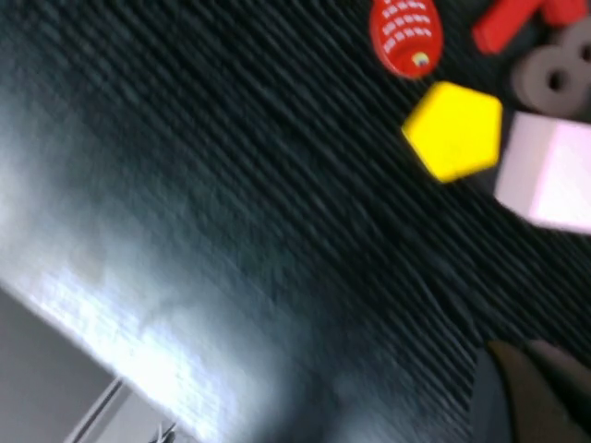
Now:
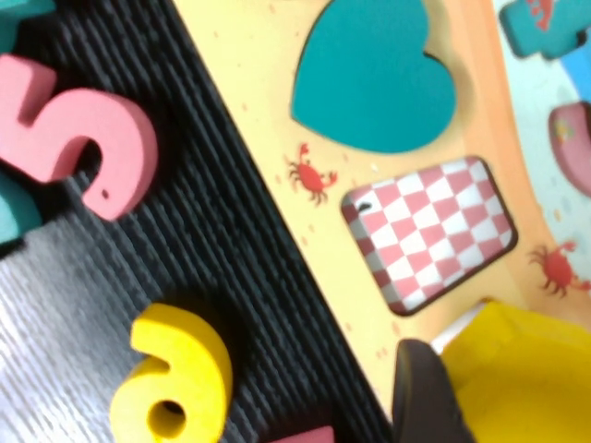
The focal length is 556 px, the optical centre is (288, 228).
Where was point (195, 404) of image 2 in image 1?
out of view
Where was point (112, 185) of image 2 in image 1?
out of view
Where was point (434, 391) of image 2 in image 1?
on the gripper
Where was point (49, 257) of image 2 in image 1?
out of view
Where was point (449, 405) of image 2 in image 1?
on the gripper
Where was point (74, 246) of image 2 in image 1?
out of view
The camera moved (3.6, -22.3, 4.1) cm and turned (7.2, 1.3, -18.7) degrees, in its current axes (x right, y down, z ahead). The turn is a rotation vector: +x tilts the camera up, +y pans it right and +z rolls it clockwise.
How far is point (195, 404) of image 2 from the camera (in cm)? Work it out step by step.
In image 1: out of view, so can't triangulate
Depth by eye ≈ 13.9 cm
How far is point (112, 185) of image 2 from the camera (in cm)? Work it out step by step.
In image 1: out of view, so can't triangulate
Depth by eye ≈ 13.0 cm
